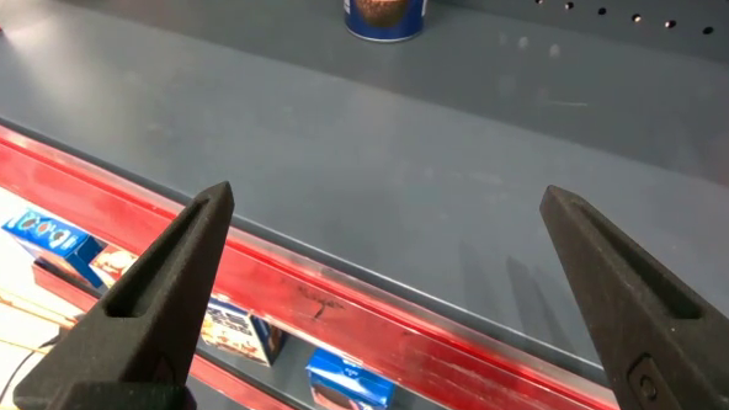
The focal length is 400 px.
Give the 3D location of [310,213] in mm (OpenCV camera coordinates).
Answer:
(-26, 4, 196)

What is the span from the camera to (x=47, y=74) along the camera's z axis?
0.278m

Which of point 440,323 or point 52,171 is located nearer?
point 440,323

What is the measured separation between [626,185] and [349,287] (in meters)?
0.151

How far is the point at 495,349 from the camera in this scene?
15.8 centimetres

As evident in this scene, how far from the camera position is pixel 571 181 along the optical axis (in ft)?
0.684

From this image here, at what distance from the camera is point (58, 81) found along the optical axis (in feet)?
0.889

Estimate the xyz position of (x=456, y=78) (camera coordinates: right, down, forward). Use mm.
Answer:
(59, -82, 265)

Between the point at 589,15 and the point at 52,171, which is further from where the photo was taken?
the point at 589,15

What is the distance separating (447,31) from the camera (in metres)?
0.301

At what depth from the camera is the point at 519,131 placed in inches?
9.17

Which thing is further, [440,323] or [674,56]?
[674,56]

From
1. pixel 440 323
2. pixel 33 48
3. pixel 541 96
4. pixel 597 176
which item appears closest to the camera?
pixel 440 323

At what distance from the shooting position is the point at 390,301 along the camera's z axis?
171mm

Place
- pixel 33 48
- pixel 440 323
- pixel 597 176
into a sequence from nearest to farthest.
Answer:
pixel 440 323
pixel 597 176
pixel 33 48

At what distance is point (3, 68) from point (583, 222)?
37.4 centimetres

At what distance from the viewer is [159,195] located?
201 mm

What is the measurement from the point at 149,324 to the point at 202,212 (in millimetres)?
38

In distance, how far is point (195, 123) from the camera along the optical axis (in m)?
0.240

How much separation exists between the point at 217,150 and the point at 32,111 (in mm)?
132

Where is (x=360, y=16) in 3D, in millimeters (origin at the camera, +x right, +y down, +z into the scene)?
(-3, -132, 286)

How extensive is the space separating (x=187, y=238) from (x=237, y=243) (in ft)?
0.301

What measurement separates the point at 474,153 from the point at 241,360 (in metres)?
0.469
